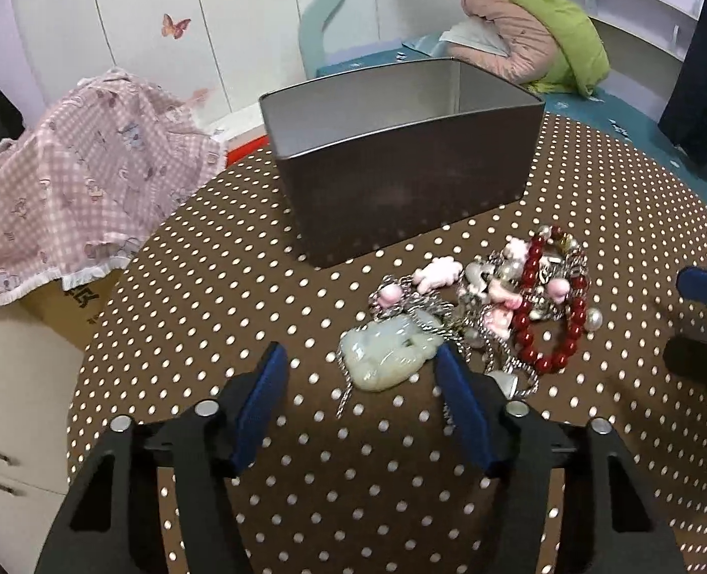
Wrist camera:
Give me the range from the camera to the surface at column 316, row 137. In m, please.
Its depth is about 0.192 metres.
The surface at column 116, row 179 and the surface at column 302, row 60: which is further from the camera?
Farther: the surface at column 302, row 60
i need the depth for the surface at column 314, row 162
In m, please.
Roughly 0.111 metres from the viewpoint.
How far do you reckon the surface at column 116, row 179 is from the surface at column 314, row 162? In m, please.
That's roughly 0.745 metres.
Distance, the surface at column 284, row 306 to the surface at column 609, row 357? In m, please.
About 0.165 metres.
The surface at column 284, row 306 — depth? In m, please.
The depth is 0.152 metres.
